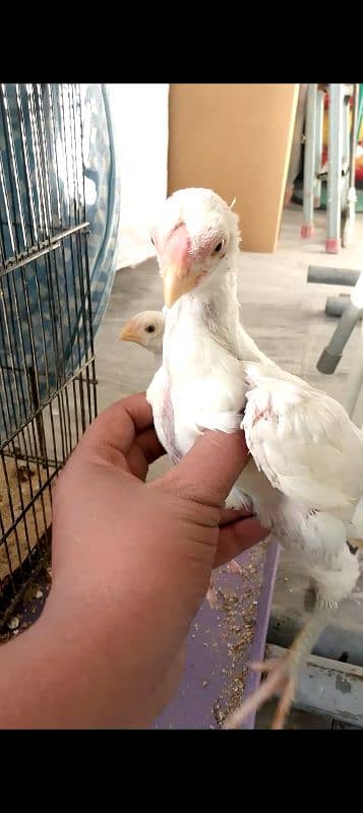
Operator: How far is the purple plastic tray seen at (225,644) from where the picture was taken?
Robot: Roughly 611 mm.
